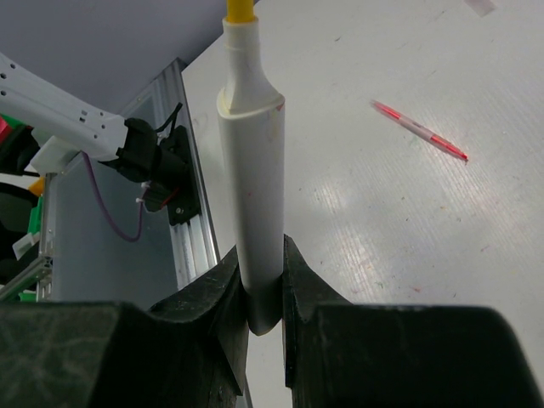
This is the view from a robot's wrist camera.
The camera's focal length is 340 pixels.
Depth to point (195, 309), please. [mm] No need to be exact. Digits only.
70
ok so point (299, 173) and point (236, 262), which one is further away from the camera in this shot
point (299, 173)
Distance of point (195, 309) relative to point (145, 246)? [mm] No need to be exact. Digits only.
615
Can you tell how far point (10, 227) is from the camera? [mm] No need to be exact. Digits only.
1304
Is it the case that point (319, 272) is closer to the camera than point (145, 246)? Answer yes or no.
yes
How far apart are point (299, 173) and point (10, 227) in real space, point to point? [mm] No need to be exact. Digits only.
1372
